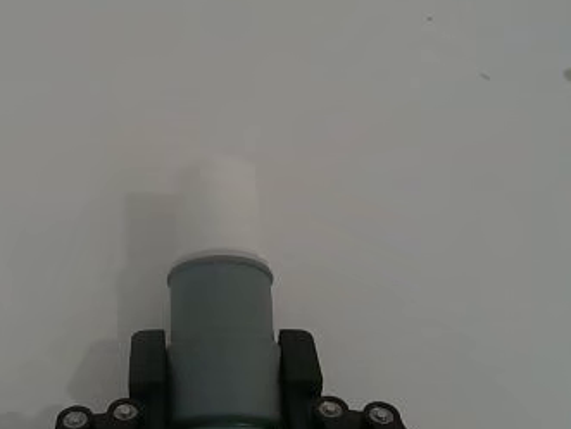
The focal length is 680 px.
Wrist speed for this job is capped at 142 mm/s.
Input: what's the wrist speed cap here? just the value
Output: 142 mm/s
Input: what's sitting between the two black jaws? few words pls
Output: grey cylinder with a white end
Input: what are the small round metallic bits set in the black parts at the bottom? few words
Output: screws or bolt heads
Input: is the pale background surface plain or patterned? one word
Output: Plain
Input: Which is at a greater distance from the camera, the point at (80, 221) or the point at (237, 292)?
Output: the point at (80, 221)
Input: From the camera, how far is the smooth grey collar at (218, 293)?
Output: 15.3 centimetres
